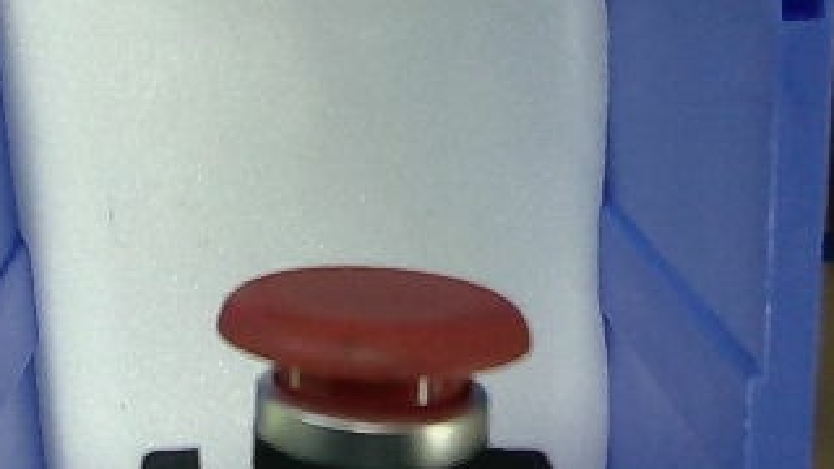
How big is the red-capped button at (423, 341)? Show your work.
Physical span: about 3.8 cm
Endpoints: (233, 341), (527, 341)
Span in pixels = 527 - 233 = 294 px
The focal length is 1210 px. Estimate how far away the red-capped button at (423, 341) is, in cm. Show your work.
Depth = focal length * physical span / span in pixels = 1210 * 3.8 / 294 = 15.6 cm
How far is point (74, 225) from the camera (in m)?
0.35
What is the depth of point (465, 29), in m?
0.34
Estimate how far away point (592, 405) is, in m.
0.37
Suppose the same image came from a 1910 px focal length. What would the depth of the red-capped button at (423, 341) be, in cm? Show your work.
Depth = focal length * physical span / span in pixels = 1910 * 3.8 / 294 = 24.7 cm
